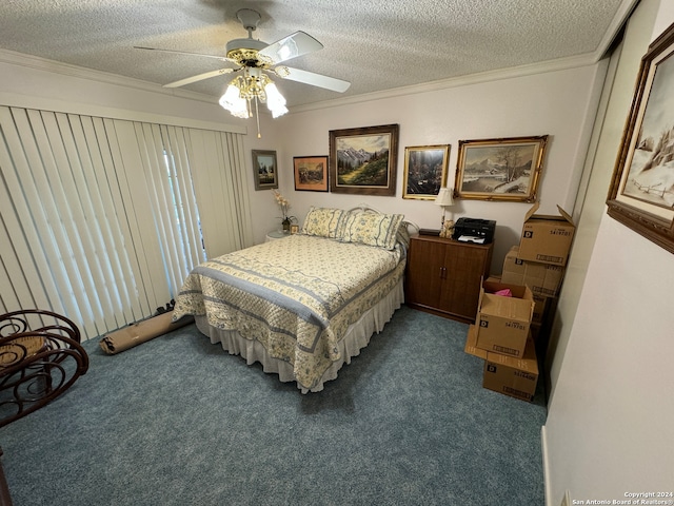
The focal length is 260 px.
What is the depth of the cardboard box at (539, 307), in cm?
218.9
